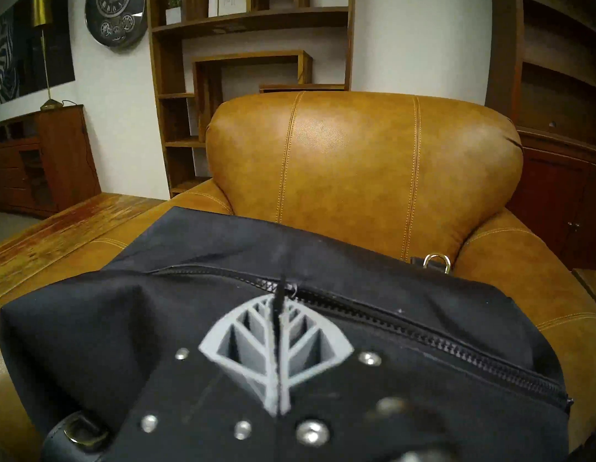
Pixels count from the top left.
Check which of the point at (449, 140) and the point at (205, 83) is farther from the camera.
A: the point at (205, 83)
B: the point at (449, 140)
A
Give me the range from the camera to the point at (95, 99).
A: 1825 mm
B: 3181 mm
A
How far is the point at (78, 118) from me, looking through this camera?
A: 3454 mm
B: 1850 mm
B
